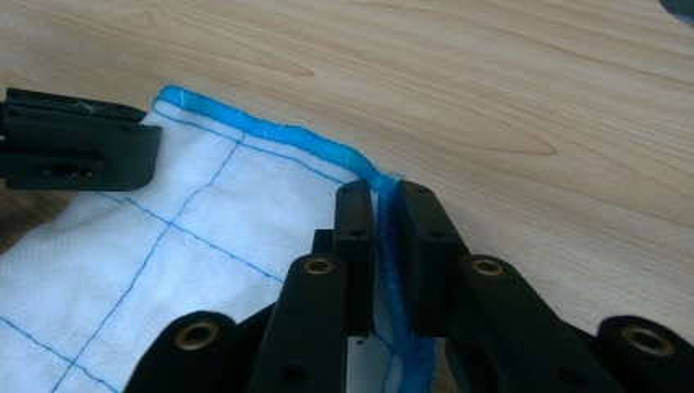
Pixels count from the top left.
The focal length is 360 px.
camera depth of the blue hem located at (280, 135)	0.114 m
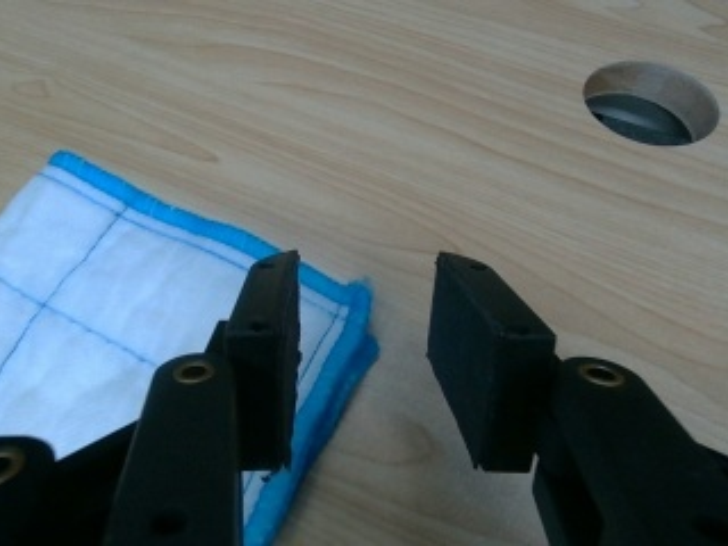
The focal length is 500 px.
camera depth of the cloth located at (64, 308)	0.142 m
